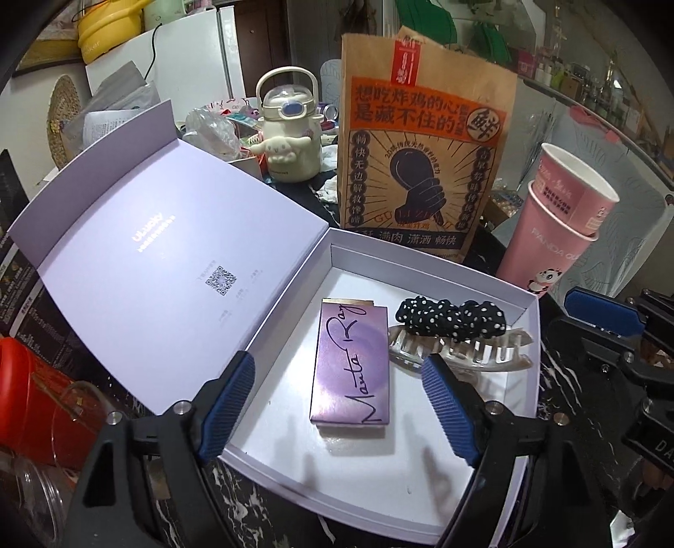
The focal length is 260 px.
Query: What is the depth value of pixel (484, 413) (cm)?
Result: 6.8 centimeters from the camera.
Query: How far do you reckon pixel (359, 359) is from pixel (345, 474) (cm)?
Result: ~9.8 centimeters
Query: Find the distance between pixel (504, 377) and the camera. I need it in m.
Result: Somewhere near 0.200 meters.
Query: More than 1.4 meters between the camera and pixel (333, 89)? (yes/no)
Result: no
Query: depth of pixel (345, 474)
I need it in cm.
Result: Somewhere near 16.2 centimeters.
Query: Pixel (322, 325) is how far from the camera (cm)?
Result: The depth is 18.2 centimeters.
